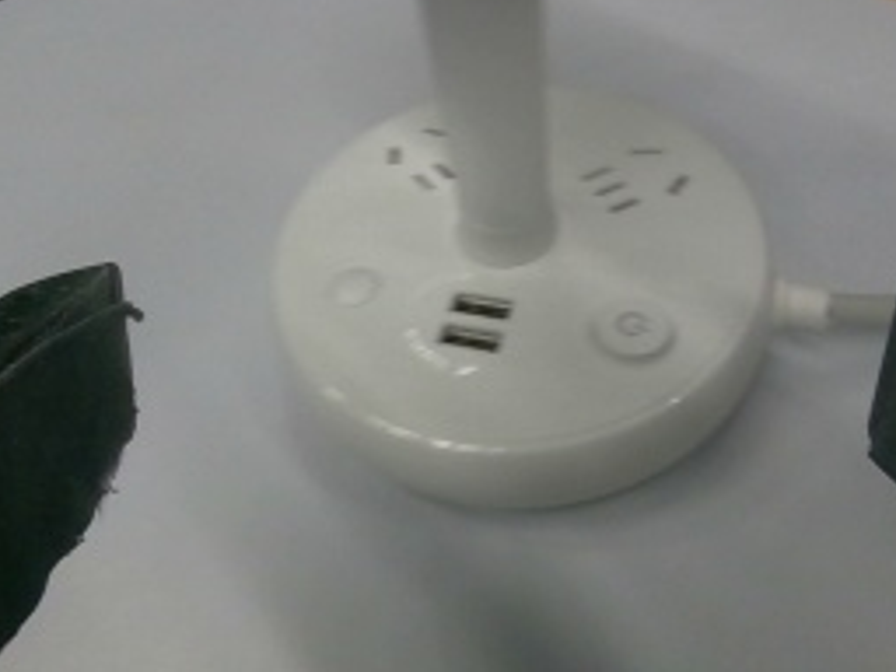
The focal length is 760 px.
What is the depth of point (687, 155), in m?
0.19
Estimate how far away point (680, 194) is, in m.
0.18
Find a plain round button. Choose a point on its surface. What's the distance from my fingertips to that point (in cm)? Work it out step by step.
Where the fingertips would meet: at (481, 310), depth ≈ 11.2 cm
Plain round button: at (631, 323), depth ≈ 15.5 cm
Forward = object depth − fingertip depth = 15.5 − 11.2 = 4.3 cm
Right of the fingertips ≈ 3.4 cm
Down from the fingertips ≈ 0.6 cm
Total distance = √(forward² + right² + down²) = √(4.3² + 3.4² + 0.6²) = 5.5 cm
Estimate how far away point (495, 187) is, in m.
0.16
